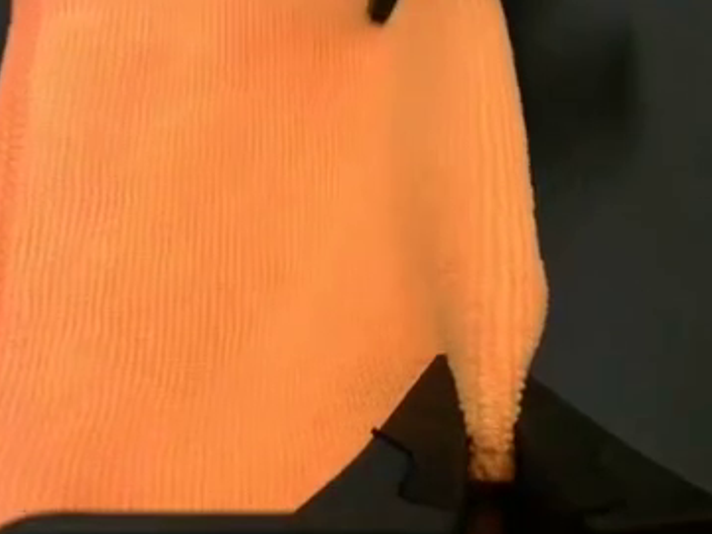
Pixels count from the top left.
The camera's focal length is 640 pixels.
**Question:** How much greater is the camera distance to the point at (517, 32) than to the point at (574, 296) in centimetres? No need to be exact.
**Answer:** Roughly 4 cm

**Question:** The point at (543, 485) is it farther from camera than the point at (172, 188)?
**Answer:** No

**Question:** Let me check the distance from the point at (574, 296) to the point at (172, 188). (in centimetres) No need to be exact.
**Answer:** Roughly 12 cm

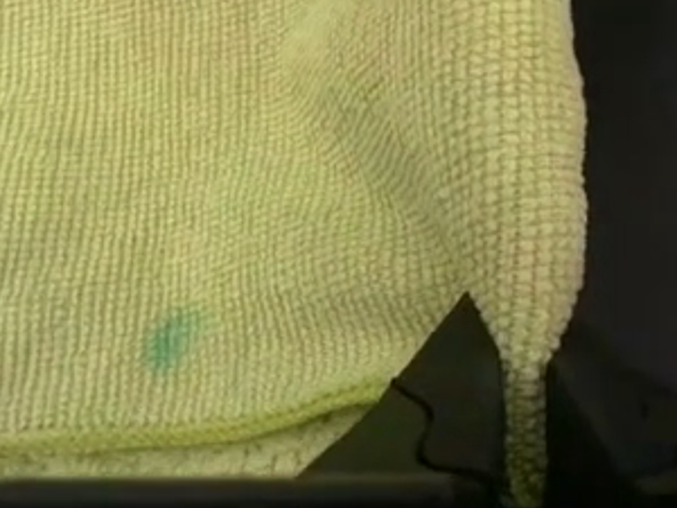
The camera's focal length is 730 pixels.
**Question:** How much greater is the camera distance to the point at (274, 416) than to the point at (461, 319) in centimetres? No need to be exact.
**Answer:** Roughly 3 cm

**Question:** The point at (201, 454) is it farther from camera than the point at (551, 351)?
**Answer:** Yes

**Question:** Let me check the distance from the point at (201, 454) to the point at (551, 351). (in centimetres) No need to be exact.
**Answer:** Roughly 7 cm

